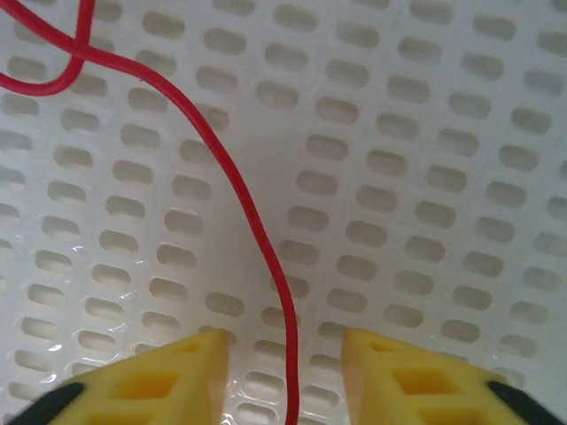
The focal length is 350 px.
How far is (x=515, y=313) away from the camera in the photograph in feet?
0.290

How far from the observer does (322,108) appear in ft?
0.277

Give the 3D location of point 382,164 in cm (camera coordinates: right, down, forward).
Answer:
(2.4, -1.3, 8.5)

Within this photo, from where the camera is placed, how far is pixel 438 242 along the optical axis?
87 millimetres

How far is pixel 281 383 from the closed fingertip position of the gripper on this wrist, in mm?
9

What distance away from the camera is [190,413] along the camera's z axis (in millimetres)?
60

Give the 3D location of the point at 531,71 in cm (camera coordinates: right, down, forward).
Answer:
(5.9, -3.5, 8.2)

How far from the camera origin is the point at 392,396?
0.061 metres

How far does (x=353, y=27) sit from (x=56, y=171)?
81mm

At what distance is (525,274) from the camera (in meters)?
0.087

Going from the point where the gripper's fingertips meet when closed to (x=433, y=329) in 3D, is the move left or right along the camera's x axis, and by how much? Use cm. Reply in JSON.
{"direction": "right", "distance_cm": 3.8}

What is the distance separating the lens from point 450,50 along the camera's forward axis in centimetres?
8.2

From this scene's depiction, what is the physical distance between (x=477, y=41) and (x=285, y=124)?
0.050m

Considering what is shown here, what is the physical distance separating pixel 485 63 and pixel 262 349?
0.294 feet

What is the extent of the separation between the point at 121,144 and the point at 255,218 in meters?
0.038

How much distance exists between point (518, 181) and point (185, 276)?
0.087m

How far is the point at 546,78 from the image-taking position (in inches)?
3.25

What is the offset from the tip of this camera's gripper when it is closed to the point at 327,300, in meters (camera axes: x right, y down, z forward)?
(0.011, -0.014, -0.004)

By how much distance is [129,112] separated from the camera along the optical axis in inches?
3.35

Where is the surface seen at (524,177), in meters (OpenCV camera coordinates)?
(0.059, -0.010, 0.085)

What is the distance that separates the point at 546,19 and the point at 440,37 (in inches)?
0.97
